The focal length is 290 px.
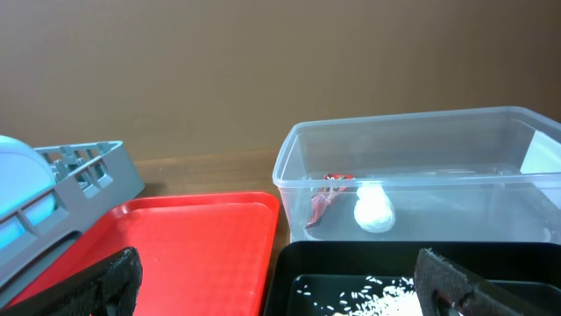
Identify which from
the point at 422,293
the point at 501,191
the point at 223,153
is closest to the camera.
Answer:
the point at 422,293

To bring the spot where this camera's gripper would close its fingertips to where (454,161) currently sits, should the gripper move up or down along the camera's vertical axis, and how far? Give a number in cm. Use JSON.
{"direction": "up", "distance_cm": 2.9}

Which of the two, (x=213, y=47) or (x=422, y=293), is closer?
(x=422, y=293)

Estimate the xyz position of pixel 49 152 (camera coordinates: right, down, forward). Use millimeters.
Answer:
(-473, -10, 583)

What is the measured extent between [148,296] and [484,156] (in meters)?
0.482

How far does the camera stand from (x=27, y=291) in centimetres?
34.7

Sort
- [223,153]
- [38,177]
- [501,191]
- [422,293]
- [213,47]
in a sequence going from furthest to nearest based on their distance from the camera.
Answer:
1. [223,153]
2. [213,47]
3. [38,177]
4. [501,191]
5. [422,293]

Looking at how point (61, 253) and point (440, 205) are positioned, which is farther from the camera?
point (61, 253)

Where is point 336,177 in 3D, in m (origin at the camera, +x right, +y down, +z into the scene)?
(0.093, 0.033, 0.454)

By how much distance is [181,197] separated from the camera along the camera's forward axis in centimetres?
48.3

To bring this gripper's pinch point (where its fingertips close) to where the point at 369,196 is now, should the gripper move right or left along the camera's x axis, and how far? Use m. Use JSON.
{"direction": "right", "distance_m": 0.092}

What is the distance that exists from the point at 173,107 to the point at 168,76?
68 mm

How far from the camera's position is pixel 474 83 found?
51.9 cm

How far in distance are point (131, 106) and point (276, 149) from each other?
0.348 meters

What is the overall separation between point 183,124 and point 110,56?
0.204 meters

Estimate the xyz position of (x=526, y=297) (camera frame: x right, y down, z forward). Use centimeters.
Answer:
(22.3, 12.6, 25.4)

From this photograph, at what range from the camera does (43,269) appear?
37.4cm

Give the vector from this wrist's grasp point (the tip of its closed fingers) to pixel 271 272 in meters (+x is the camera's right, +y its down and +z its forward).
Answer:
(-0.007, 0.098, 0.233)

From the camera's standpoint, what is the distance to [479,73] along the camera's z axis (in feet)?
1.672

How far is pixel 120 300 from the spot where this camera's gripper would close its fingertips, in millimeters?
48

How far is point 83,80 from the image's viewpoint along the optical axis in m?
0.639

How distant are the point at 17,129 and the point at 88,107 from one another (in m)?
0.243

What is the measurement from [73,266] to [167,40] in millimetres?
430

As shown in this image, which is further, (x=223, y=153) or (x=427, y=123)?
(x=223, y=153)

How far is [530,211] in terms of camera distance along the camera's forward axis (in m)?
0.265

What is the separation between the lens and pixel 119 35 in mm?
579

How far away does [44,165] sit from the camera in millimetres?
386
